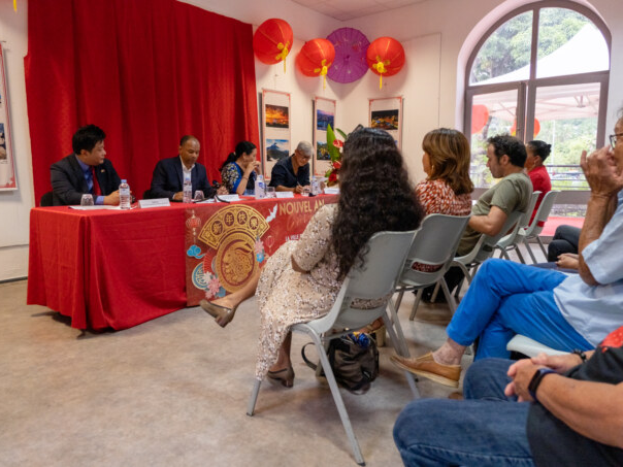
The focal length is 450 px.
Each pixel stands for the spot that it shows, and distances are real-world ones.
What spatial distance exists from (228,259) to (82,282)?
1.02 m

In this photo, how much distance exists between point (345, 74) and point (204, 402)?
5579 millimetres

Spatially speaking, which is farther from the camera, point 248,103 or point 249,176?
point 248,103

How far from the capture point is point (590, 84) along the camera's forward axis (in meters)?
5.61

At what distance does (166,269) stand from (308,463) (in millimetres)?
1827

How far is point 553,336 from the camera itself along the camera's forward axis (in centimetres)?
140

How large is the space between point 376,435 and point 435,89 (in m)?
5.69

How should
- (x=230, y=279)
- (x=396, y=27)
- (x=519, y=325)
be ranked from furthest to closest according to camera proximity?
(x=396, y=27), (x=230, y=279), (x=519, y=325)

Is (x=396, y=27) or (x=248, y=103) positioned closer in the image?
(x=248, y=103)

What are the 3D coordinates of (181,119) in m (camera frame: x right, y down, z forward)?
(-1.46, -1.28, 4.94)

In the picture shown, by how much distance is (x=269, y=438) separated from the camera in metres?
1.64

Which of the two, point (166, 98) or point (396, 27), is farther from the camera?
point (396, 27)

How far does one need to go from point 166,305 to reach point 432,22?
5493 millimetres

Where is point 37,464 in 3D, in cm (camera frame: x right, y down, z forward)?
(-92, 77, 148)

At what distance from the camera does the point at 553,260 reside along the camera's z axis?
3295 millimetres

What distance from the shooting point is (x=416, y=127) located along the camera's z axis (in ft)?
21.8

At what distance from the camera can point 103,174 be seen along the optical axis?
11.6 ft

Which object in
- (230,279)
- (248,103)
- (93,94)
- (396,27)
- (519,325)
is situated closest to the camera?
(519,325)

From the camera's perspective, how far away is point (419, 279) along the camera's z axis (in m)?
2.27

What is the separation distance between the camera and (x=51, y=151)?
395 centimetres

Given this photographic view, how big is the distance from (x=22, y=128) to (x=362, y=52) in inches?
177

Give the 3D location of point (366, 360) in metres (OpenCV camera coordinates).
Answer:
(0.25, 0.58, 2.04)

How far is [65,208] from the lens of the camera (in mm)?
2861
